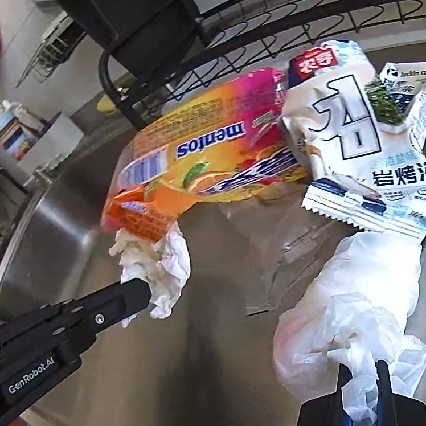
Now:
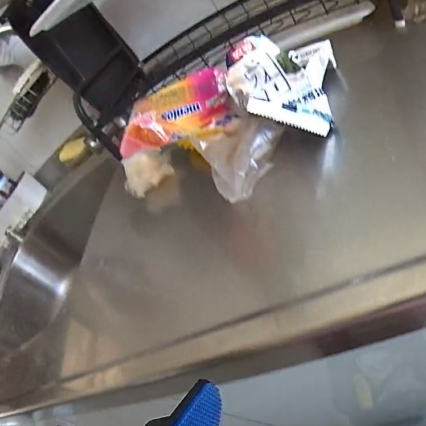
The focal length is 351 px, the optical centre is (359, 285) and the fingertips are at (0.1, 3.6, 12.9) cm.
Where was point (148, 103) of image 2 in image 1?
[159, 128]
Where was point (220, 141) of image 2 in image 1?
[254, 210]
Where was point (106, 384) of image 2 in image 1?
out of view
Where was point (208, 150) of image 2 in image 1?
[238, 220]
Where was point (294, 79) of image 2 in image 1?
[389, 134]
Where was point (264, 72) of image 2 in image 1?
[344, 108]
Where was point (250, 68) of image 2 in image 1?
[323, 95]
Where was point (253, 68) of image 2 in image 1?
[327, 96]
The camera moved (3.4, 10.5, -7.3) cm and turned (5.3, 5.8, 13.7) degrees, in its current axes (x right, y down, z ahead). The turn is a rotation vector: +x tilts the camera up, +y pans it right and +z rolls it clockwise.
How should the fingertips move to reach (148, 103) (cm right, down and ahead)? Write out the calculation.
In image 1: (159, 128)
Lens distortion: too large to triangulate
Depth by eye: about 21.2 cm
Right of the camera: about -16.6 cm
Down from the camera: about -14.4 cm
From the fingertips = (right, down, depth) - fingertips = (-16.6, -14.4, 21.2) - (0.1, 3.6, 12.9) = (-16.7, -18.0, 8.3) cm
Between the fingers? no
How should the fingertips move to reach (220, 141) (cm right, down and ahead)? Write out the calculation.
In image 1: (254, 210)
Lens distortion: too large to triangulate
Depth by eye: about 22.3 cm
Right of the camera: about -10.0 cm
Down from the camera: about -10.4 cm
From the fingertips = (right, down, depth) - fingertips = (-10.0, -10.4, 22.3) - (0.1, 3.6, 12.9) = (-10.1, -14.0, 9.4) cm
Between the fingers? no
